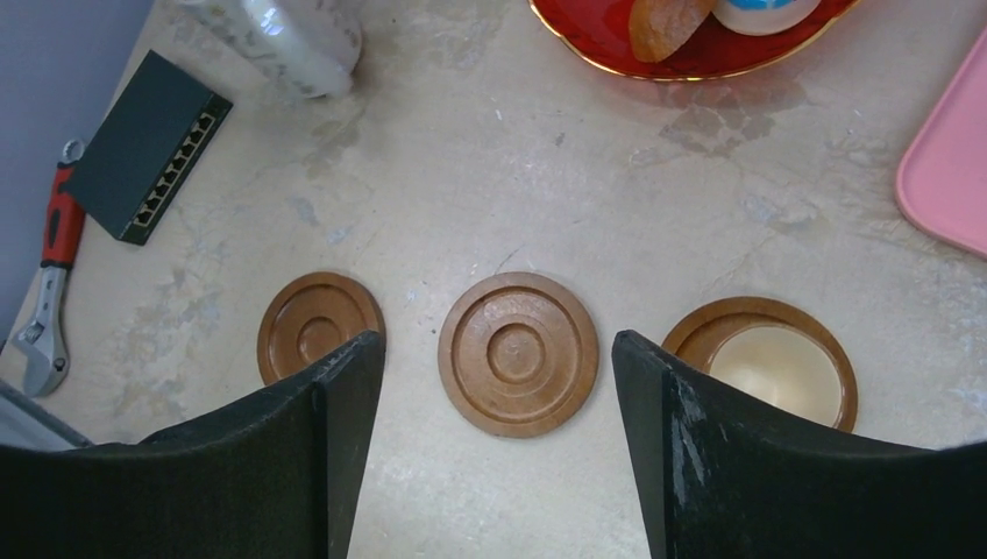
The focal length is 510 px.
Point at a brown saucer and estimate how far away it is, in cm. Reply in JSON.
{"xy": [519, 346], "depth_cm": 34.1}
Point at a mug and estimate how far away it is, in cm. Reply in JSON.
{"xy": [296, 37], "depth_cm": 34.1}
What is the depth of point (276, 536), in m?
0.08
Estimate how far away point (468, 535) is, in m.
0.34
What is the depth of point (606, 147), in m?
0.35
